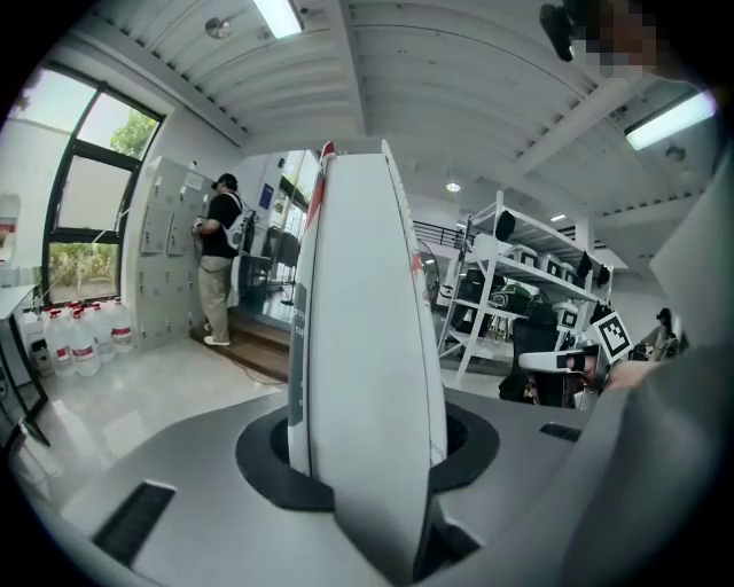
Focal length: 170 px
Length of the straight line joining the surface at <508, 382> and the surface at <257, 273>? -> Around 4.00m.
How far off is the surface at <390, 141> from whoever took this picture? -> Around 1.69m.
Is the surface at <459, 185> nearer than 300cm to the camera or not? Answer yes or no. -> No.
